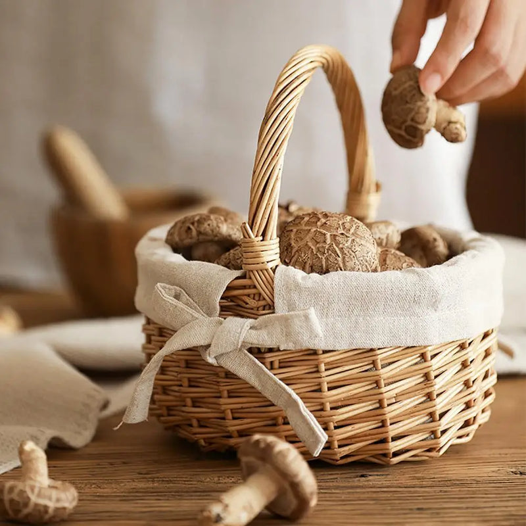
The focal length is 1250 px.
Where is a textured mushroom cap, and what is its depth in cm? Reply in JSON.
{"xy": [328, 244], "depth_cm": 65.7}
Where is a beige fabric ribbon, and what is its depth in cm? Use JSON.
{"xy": [233, 354], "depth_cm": 64.8}
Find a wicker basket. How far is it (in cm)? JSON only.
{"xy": [327, 381], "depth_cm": 64.7}
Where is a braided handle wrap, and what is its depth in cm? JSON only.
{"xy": [277, 148], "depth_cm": 64.5}
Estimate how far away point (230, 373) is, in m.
0.66
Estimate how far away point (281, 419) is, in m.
0.66
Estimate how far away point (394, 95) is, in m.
0.74
